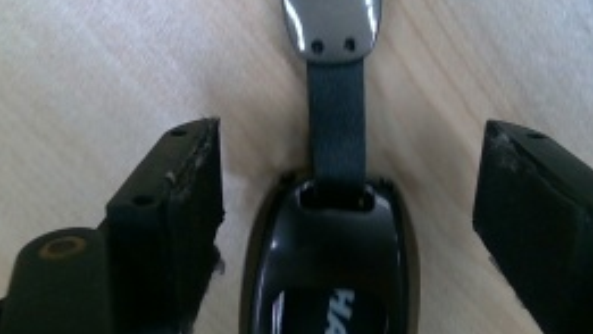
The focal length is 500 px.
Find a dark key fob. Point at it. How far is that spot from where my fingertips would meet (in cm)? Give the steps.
Where the fingertips would meet: pixel (349, 167), depth ≈ 11.2 cm
Dark key fob: pixel (330, 301), depth ≈ 10.6 cm
Forward = object depth − fingertip depth = 10.6 − 11.2 = -0.6 cm
Right of the fingertips ≈ -0.5 cm
Down from the fingertips ≈ 2.8 cm
Distance = √(forward² + right² + down²) = √((-0.6)² + (-0.5)² + 2.8²) = 2.9 cm
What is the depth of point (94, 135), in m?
0.119
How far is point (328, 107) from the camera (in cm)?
10.2
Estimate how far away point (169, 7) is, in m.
0.110
